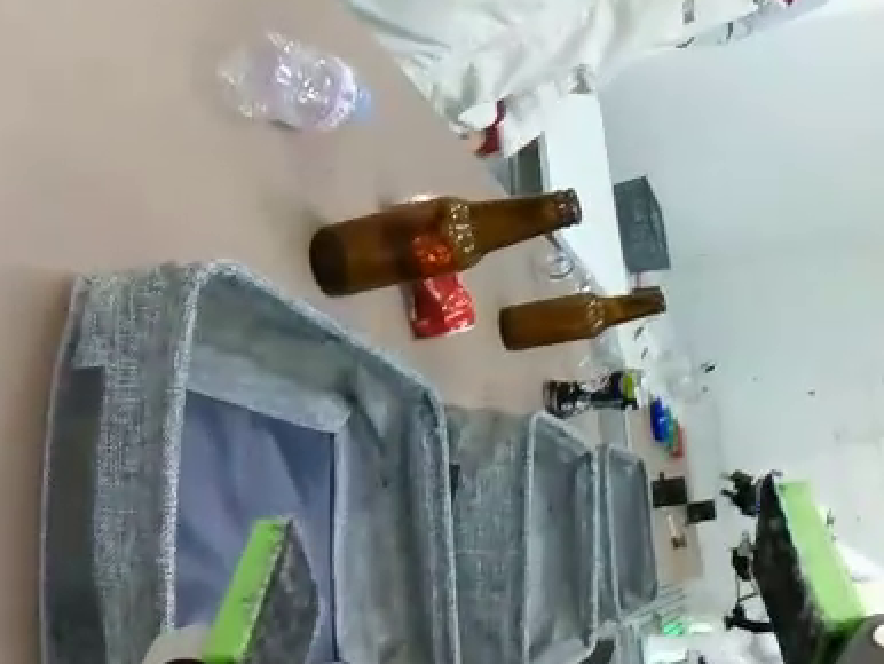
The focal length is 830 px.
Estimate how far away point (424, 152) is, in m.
0.841
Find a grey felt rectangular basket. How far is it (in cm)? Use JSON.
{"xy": [216, 406], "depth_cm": 43.7}
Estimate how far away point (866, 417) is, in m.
3.211
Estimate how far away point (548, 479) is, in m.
0.875
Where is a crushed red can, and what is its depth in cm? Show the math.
Location: (440, 303)
Endpoints: (408, 314), (472, 298)
Span in pixels = sqrt((472 - 408)^2 + (314 - 298)^2) = 66 px
True span ≈ 5.8 cm
Distance from the camera = focal length * true span / span in pixels = 830 * 5.8 / 66 = 72.9 cm
